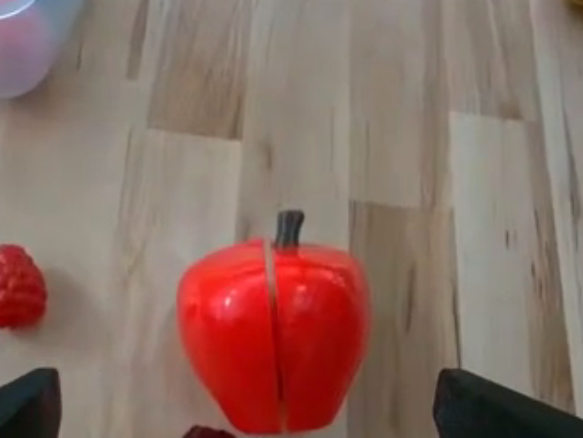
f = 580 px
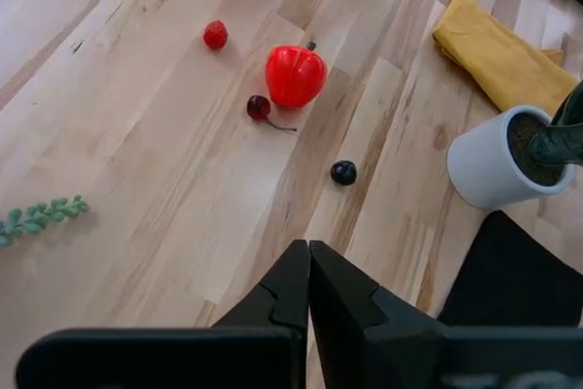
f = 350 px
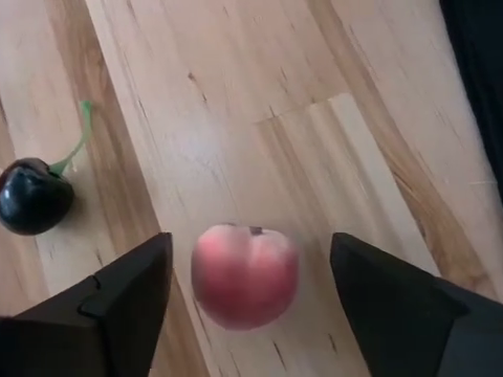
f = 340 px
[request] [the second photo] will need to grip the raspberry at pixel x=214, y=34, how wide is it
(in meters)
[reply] Around 0.025 m across.
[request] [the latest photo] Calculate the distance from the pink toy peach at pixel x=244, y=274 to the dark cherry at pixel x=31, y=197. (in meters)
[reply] Best guess: 0.070 m.
